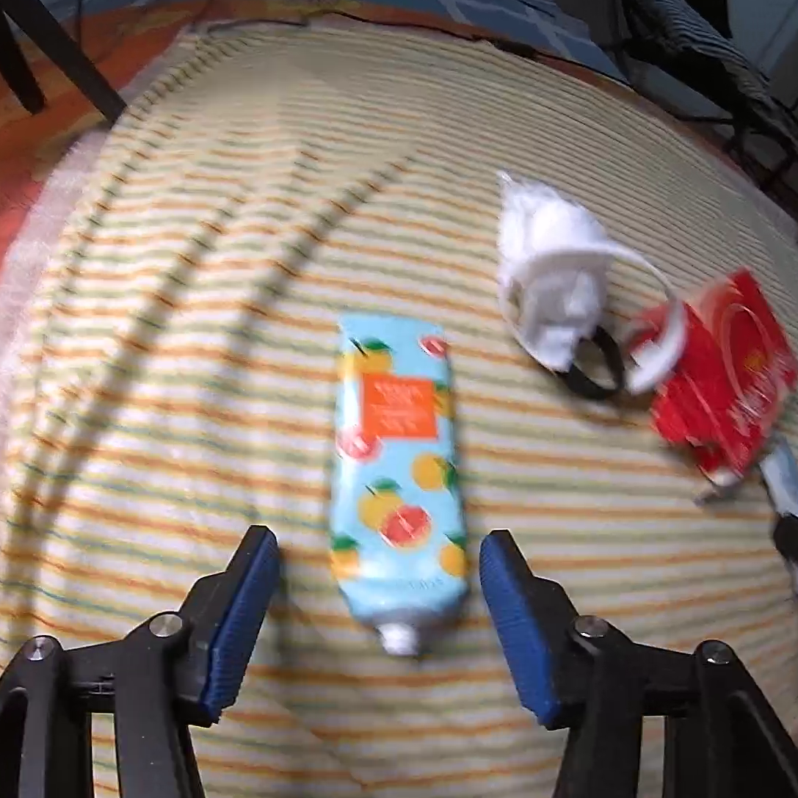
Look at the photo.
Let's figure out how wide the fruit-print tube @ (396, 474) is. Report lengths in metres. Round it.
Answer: Looks like 0.04 metres.
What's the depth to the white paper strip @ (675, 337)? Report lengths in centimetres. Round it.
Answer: 14 centimetres from the camera.
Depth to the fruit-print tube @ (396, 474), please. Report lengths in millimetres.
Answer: Close to 129 millimetres.
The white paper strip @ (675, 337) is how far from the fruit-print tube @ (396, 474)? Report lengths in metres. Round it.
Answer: Around 0.12 metres, point to point.
